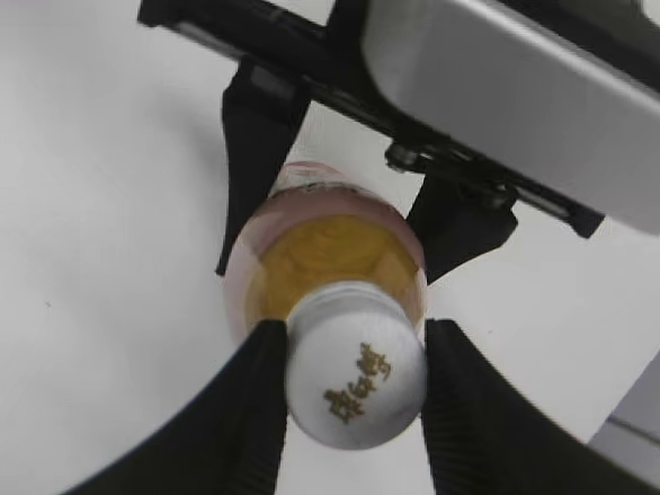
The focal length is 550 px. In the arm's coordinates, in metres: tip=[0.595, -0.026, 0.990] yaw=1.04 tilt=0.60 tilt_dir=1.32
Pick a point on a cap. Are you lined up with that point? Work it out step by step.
Cap: at (357, 378)
Spot straight below the gripper: (357, 366)
Gap right in the picture ≈ -0.009 m
Gap up in the picture ≈ 0.006 m (as if seen from straight overhead; perspective puts the point's pixel below the landing spot)
Picture right, in the arm's axes = (cos(yaw), sin(yaw)) = (cos(1.04), sin(1.04)) = (0.506, 0.862)
Picture up, in the arm's axes = (-sin(yaw), cos(yaw)) = (-0.862, 0.506)
Move = gap right * picture right + gap up * picture up = -0.009 * (0.506, 0.862) + 0.006 * (-0.862, 0.506) = (-0.010, -0.005) m
Target = tip + move = (0.595, -0.026) + (-0.010, -0.005) = (0.585, -0.031) m
Distance to move = sqrt((-0.010)^2 + (-0.005)^2) = 0.011 m
Lined up (within 0.02 m)? 0.011 < 0.02, so yes
